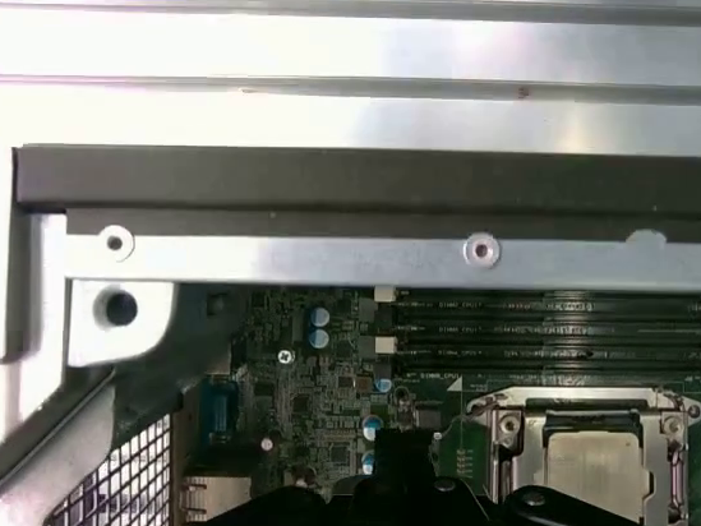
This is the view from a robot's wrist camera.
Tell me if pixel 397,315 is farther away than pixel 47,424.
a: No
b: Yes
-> b
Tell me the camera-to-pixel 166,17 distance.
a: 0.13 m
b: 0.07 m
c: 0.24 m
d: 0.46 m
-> c
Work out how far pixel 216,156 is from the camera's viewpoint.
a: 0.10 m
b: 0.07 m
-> b
